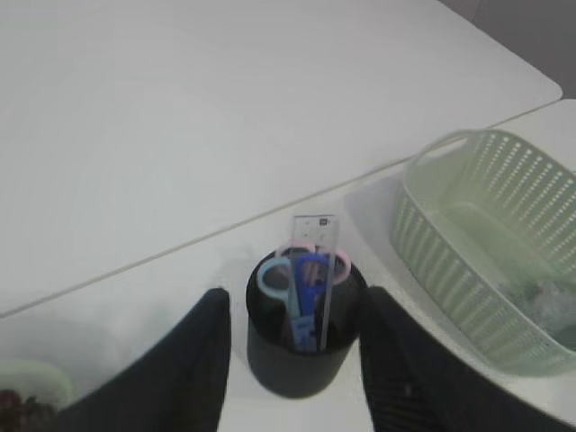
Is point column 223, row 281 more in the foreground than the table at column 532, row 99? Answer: yes
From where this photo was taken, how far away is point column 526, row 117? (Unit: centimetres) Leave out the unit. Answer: 59.2
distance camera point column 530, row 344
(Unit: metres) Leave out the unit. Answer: 0.318
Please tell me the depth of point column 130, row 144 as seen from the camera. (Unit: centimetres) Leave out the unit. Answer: 50.3
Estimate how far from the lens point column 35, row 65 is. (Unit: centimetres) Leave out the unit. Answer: 57.5
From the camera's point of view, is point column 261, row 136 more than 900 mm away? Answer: no
